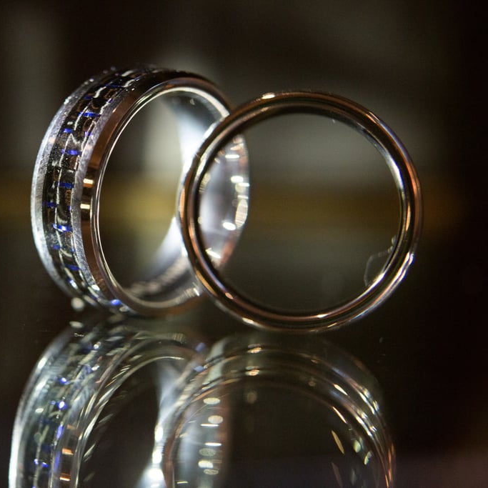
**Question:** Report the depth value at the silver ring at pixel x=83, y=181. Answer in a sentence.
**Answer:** From the look of it, the silver ring at pixel x=83, y=181 is 102 mm from the camera.

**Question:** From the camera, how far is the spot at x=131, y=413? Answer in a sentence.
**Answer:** Measured from the camera, the spot at x=131, y=413 is 91 mm away.

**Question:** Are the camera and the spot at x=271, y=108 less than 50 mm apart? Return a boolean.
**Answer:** False

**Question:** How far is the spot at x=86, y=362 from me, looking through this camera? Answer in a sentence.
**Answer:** The range from the camera to the spot at x=86, y=362 is 101 mm.

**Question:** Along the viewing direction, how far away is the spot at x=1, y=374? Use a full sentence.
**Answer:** The distance from the camera to the spot at x=1, y=374 comes out to 98 mm.

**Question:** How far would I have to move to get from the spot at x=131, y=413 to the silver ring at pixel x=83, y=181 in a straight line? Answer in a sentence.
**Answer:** Measured in 3D, the distance from the spot at x=131, y=413 to the silver ring at pixel x=83, y=181 is 22 mm.

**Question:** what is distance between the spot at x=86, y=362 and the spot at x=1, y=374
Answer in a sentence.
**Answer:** Going straight from the spot at x=86, y=362 to the spot at x=1, y=374 covers 8 mm.

